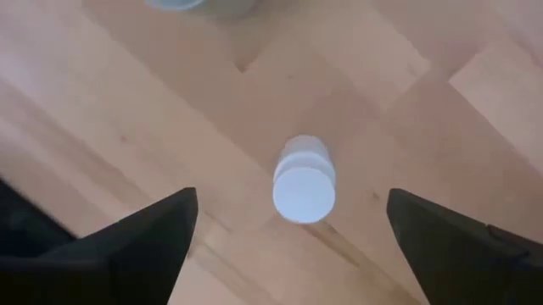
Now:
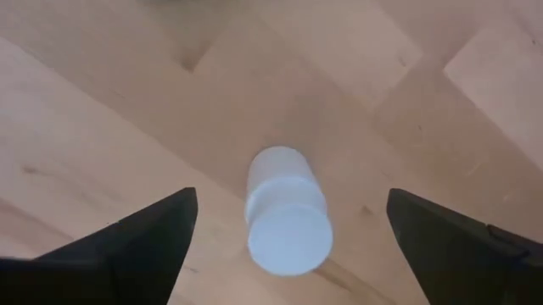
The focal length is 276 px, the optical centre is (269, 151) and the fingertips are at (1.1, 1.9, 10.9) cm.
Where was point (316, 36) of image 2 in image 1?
[342, 49]
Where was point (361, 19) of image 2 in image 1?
[379, 37]
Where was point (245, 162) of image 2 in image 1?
[278, 146]
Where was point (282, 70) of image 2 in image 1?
[313, 75]
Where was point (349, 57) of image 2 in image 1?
[367, 66]
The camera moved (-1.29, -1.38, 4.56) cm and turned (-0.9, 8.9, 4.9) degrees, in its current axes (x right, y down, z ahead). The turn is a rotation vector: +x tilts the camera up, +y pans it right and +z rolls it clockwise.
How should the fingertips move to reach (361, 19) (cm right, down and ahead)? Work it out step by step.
Same point in image 1: (379, 37)
Lens distortion: small
Without the rotation = (379, 37) rotated by (0.9, -8.9, -4.9) degrees = (323, 30)
Disparity in x = 323 - 361 = -38 px
Pixels from centre = 323 - 269 = 54 px
Depth = (focal length * move right - pixels from centre * move ahead) / disparity = (276 * (-1.29) - 54 * 4.56) / (-38) = (-356.04 - 246.24) / (-38) = -602.28 / (-38) = 15.8 cm
Right of the camera = (x - centre x) * depth / focal length = (361 - 269) * 15.8 / 276 = 5.3 cm
Down from the camera = (y - centre y) * depth / focal length = (19 - 151) * 15.8 / 276 = -7.6 cm
From the fingertips = (right, down, depth) - fingertips = (5.3, -7.6, 15.8) - (1.1, 1.9, 10.9) = (4.2, -9.5, 4.9) cm
Would the fingertips close on that exact spot? no
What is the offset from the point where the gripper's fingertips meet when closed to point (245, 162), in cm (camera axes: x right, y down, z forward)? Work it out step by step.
Same point in image 1: (278, 146)
Lens distortion: small
Without the rotation = (278, 146) rotated by (0.9, -8.9, -4.9) degrees = (234, 143)
Disparity in y = 143 - 162 = -19 px
Pixels from centre = 143 - 151 = -8 px
Depth = (focal length * move down - pixels from centre * move ahead) / disparity = (276 * (-1.38) - (-8) * 4.56) / (-19) = (-380.88 - (-36.48)) / (-19) = -344.4 / (-19) = 18.1 cm
Right of the camera = (x - centre x) * depth / focal length = (245 - 269) * 18.1 / 276 = -1.6 cm
Down from the camera = (y - centre y) * depth / focal length = (162 - 151) * 18.1 / 276 = 0.7 cm
From the fingertips = (right, down, depth) - fingertips = (-1.6, 0.7, 18.1) - (1.1, 1.9, 10.9) = (-2.7, -1.2, 7.2) cm
Would the fingertips close on that exact spot? no
